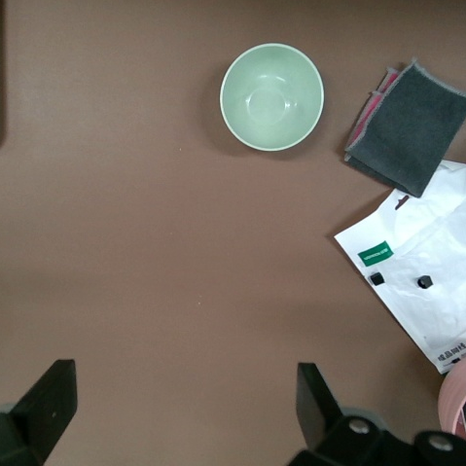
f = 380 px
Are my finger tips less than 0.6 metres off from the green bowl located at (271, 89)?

Yes.

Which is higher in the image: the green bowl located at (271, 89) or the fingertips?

The green bowl located at (271, 89).

